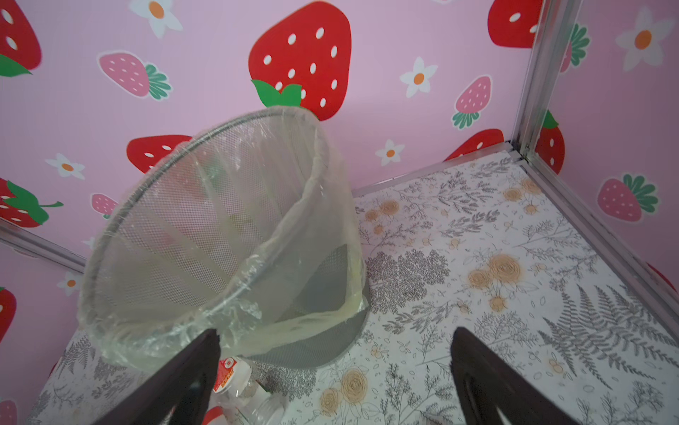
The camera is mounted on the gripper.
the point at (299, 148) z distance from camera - 11.4 inches
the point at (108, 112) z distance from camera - 16.9 inches
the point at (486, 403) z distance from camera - 3.1 inches
